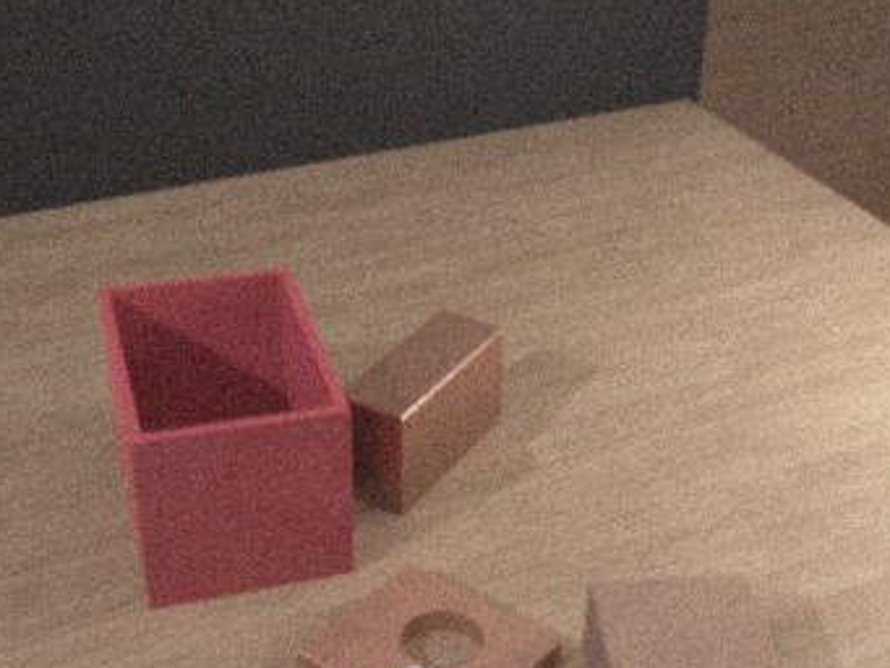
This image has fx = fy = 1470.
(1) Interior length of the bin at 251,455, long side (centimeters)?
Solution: 14
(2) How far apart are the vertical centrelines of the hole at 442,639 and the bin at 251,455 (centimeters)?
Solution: 17
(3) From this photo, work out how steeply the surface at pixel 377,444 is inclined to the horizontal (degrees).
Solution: 90
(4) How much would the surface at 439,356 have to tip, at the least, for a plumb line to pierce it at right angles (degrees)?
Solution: 0
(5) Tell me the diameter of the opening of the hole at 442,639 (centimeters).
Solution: 4
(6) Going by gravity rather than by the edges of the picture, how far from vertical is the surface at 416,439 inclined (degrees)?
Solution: 0
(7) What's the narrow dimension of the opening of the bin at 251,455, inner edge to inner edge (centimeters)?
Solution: 9
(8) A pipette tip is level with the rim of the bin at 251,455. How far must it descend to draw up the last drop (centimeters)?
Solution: 10
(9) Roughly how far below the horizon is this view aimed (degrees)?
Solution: 31
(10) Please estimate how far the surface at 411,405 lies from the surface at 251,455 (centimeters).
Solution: 11
